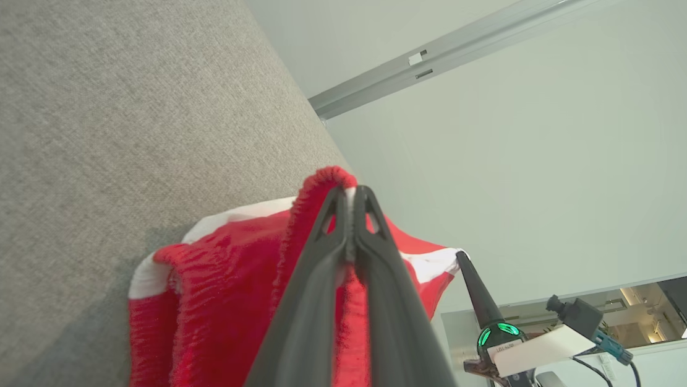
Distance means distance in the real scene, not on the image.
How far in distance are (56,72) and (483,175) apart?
31.39 inches

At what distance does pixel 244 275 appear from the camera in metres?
0.128

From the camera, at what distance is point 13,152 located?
3.65 inches

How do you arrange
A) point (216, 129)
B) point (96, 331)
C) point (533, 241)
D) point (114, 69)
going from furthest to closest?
point (533, 241) → point (216, 129) → point (114, 69) → point (96, 331)

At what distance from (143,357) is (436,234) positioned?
2.908 feet

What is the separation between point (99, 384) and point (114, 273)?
0.037 meters

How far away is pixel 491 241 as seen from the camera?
0.922 m

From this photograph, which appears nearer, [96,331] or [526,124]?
[96,331]

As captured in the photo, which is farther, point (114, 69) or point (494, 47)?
point (494, 47)

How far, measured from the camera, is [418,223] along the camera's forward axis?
0.898 m

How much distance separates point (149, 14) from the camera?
15.6 cm

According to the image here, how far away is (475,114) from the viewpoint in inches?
25.49

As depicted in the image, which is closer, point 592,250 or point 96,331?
point 96,331

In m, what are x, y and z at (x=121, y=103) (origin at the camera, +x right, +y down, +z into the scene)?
(-0.098, -0.040, 0.129)

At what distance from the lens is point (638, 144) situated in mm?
650

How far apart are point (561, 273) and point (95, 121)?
4.090 ft

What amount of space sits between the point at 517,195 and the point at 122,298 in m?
0.870

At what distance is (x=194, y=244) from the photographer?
13.2cm

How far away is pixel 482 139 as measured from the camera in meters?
0.687

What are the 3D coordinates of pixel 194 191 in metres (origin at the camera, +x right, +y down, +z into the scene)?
(-0.075, -0.001, 0.153)

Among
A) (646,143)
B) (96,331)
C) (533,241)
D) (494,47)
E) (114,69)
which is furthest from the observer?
(533,241)

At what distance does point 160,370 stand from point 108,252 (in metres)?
0.048

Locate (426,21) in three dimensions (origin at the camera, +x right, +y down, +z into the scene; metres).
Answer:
(0.150, -0.308, 0.524)
